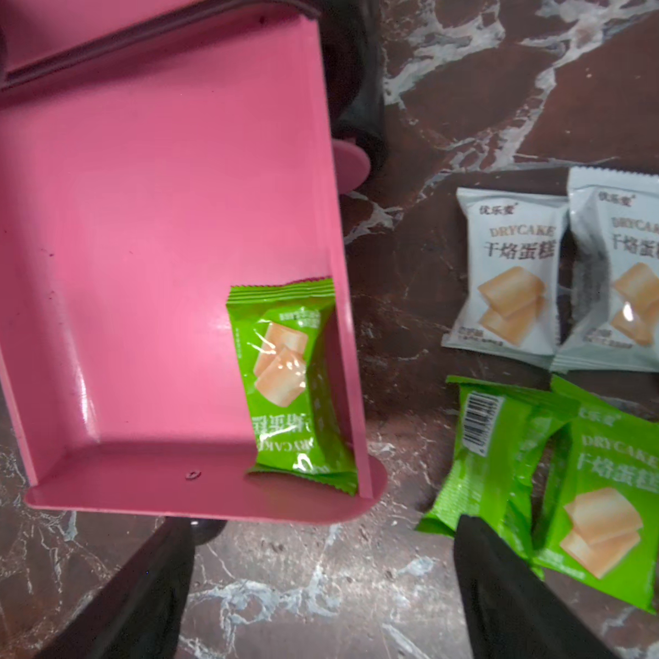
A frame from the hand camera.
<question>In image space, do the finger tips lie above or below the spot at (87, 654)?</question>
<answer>Above</answer>
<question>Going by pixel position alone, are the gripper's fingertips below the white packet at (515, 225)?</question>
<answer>Yes</answer>
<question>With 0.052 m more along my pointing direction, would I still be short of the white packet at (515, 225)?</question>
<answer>Yes</answer>
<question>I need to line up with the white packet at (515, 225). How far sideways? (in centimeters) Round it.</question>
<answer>Right 9 cm</answer>
